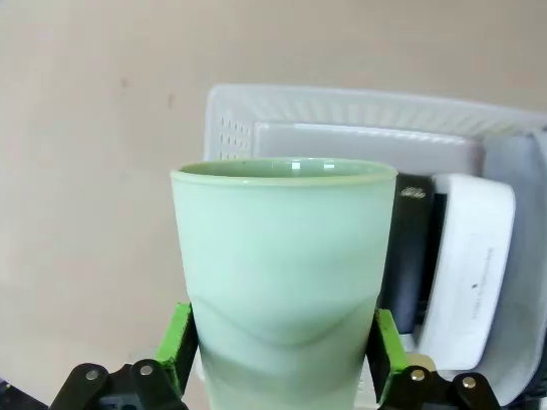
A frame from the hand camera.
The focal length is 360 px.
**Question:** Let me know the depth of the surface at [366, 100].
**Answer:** 0.218 m

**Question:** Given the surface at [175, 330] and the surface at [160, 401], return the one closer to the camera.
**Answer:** the surface at [160, 401]

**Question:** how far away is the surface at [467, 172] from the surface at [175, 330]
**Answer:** 0.251 m

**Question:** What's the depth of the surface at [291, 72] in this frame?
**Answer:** 0.294 m

